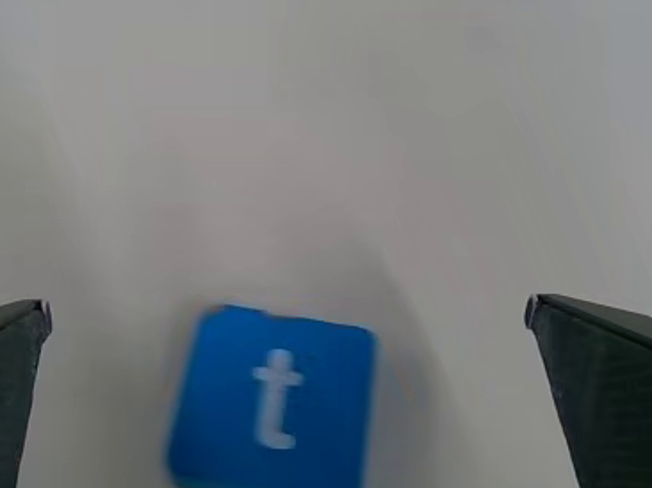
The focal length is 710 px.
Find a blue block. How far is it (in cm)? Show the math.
Pixel: (273, 415)
Edge pixels: (181, 394), (367, 426)
Apparent size = √((367 - 181)² + (426 - 394)²) = 189 px
Actual size ≈ 3.4 cm
Depth = focal length · actual size / apparent size = 710 · 3.4 / 189 = 12.8 cm
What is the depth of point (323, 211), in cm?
16.1
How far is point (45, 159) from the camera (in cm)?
17.2
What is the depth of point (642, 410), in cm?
7.4
